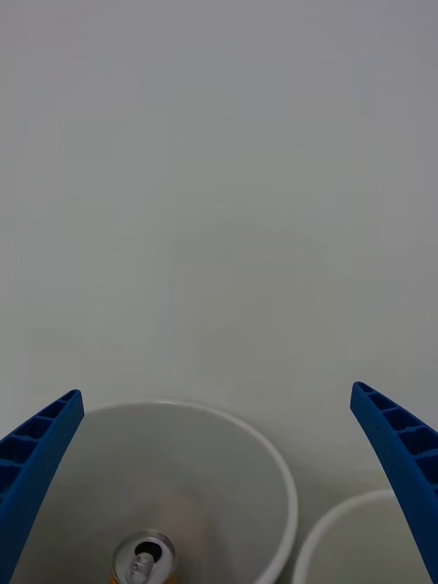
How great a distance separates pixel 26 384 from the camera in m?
0.414

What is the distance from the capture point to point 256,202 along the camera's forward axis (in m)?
0.322

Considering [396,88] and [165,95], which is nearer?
[396,88]

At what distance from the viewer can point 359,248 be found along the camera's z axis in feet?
1.018

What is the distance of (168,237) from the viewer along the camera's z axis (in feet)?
1.106

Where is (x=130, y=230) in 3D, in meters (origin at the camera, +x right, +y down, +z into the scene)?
(-0.085, -0.060, 0.345)

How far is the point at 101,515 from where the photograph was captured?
30.2 centimetres

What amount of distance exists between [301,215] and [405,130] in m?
0.106

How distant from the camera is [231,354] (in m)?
0.344

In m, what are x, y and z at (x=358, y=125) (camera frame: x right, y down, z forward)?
(0.118, -0.141, 0.299)

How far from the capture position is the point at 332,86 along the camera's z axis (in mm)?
299

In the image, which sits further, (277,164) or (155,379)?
(155,379)

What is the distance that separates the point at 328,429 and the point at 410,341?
0.109 m

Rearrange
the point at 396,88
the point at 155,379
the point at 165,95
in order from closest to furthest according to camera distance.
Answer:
the point at 396,88 < the point at 165,95 < the point at 155,379

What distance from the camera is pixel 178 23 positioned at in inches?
12.47

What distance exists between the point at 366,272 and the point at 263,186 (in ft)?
0.387

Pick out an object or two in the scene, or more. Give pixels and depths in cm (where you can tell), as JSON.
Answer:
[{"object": "can", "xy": [143, 556]}, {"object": "gray bin", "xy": [273, 474], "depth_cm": 25.6}]

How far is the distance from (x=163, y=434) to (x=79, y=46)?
1.196 ft
